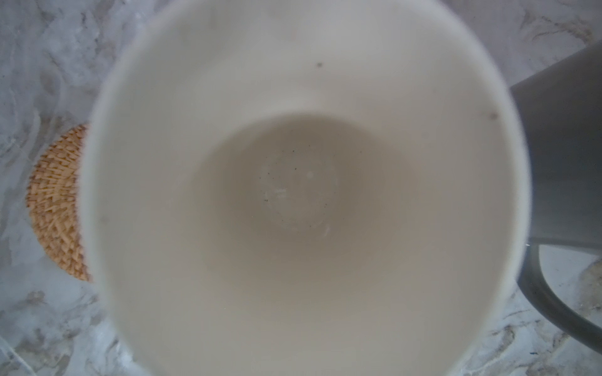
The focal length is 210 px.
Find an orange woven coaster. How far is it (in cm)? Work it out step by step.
Position in the image: (58, 201)
Endpoints: (55, 141), (59, 266)
Apparent size = sqrt((59 - 55)**2 + (266 - 141)**2) = 125 px
Actual size ~ 8.2 cm
Distance from the camera = focal length * actual size / apparent size = 210 * 8.2 / 125 = 13.8 cm
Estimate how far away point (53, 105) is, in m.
0.151
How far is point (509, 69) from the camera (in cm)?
15.6
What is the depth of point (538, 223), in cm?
8.8
